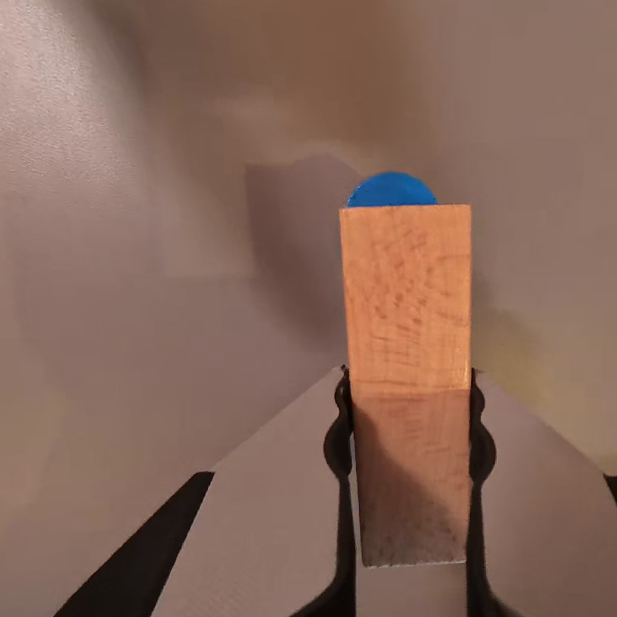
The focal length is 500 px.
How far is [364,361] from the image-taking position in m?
0.12

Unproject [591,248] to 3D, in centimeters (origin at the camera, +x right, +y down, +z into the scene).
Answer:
(11.8, -2.5, 20.1)

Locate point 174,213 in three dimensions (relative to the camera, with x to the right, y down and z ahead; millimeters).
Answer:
(-47, -32, 217)

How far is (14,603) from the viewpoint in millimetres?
230

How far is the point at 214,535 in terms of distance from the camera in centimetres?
7.9

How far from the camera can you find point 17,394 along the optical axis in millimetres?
226

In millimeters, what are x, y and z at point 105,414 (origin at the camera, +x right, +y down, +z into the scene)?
(-80, 47, 223)

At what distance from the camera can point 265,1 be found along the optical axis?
0.21 m

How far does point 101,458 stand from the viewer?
0.22m

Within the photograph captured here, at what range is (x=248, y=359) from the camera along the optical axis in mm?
217

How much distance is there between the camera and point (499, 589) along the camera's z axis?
61mm

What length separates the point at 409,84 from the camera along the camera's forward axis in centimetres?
20.7
